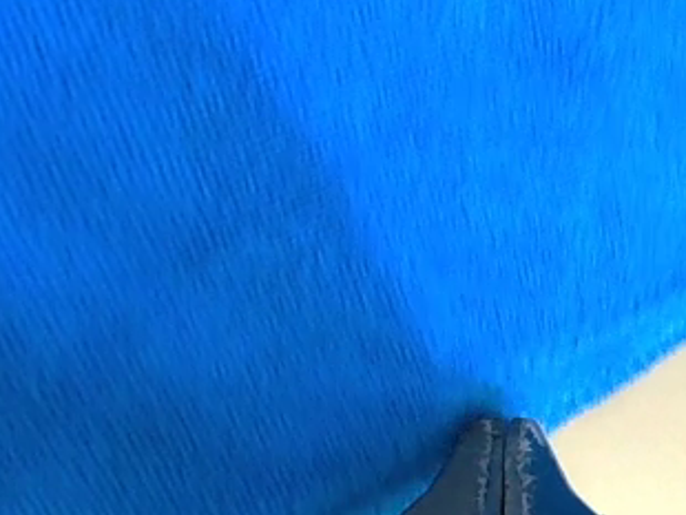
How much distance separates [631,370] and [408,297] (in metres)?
0.054

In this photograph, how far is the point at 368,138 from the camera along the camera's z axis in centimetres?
12.3

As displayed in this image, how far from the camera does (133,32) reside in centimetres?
10.9

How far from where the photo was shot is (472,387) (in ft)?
0.464

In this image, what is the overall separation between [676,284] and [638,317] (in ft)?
0.034

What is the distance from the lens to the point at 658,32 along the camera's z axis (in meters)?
0.139

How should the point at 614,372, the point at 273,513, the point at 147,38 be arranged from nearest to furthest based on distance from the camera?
the point at 147,38, the point at 273,513, the point at 614,372

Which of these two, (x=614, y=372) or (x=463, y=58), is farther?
(x=614, y=372)

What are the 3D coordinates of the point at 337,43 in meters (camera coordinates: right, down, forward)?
(0.000, -0.028, 0.118)

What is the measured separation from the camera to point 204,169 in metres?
0.116

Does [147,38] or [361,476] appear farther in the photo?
[361,476]

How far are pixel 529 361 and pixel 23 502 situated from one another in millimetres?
79

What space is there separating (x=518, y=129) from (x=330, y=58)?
0.032 m

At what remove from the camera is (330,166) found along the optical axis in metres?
0.122

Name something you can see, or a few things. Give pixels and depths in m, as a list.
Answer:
- blue towel (333, 131): 0.121 m

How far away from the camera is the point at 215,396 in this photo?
12.3 cm

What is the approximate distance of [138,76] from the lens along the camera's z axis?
0.110m

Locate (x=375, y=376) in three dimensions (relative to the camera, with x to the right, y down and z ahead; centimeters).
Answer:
(0.5, 1.8, 13.3)
